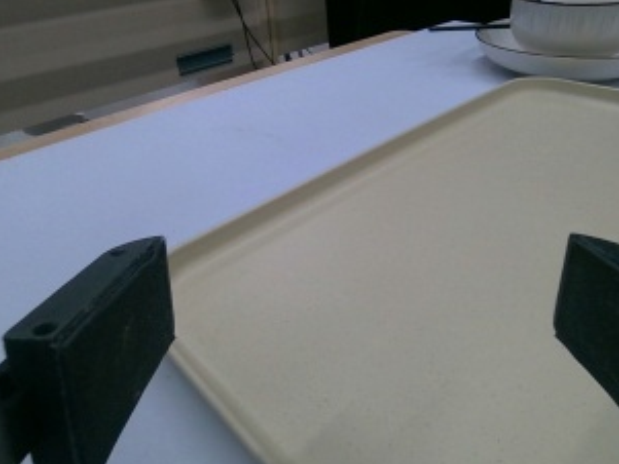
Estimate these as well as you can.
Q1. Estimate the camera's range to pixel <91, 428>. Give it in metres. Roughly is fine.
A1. About 0.07 metres.

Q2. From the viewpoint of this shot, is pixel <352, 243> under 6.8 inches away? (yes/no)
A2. No.

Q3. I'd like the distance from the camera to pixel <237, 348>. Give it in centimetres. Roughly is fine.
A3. About 18 centimetres.

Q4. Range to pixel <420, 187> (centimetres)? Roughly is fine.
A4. About 27 centimetres.

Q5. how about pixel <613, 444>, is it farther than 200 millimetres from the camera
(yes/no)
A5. No.

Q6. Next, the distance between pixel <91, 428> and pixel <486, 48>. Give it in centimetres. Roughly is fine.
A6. About 45 centimetres.

